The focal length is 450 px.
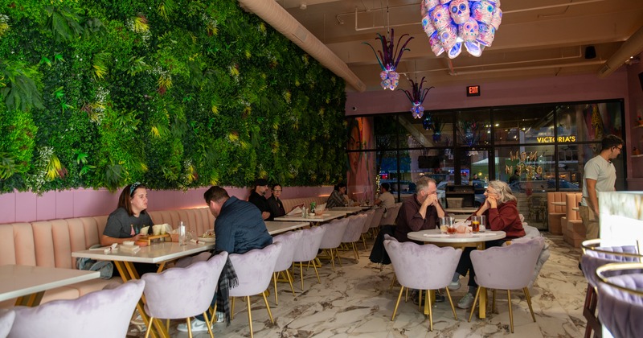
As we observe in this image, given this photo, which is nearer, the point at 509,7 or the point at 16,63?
the point at 16,63

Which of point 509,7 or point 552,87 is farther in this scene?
point 552,87

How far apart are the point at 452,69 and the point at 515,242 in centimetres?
740

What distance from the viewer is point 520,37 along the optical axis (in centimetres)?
930

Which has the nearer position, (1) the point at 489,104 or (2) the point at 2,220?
(2) the point at 2,220

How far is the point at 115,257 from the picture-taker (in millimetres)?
3615

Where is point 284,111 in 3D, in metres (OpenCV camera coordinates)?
(-0.74, -1.17, 9.25)

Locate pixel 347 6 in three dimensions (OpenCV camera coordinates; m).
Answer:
(0.50, -3.13, 8.78)

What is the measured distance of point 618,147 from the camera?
230 inches

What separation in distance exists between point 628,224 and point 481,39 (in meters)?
1.96

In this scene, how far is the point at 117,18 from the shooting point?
5098mm

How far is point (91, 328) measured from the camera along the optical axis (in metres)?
2.33

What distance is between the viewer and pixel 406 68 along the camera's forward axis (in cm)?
1234

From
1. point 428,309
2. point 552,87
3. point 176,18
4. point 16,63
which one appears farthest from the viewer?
point 552,87

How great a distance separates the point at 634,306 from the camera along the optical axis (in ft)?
4.48

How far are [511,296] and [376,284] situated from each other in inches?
67.3

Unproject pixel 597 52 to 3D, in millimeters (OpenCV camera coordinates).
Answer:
(6951, -2924, 11445)

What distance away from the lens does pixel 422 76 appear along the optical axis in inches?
510

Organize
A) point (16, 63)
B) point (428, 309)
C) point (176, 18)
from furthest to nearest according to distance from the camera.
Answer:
1. point (176, 18)
2. point (428, 309)
3. point (16, 63)

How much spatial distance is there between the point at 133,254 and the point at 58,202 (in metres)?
1.40

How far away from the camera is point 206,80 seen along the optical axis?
651 centimetres

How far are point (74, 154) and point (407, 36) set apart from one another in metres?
7.32

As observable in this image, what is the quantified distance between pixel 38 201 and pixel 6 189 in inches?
14.4
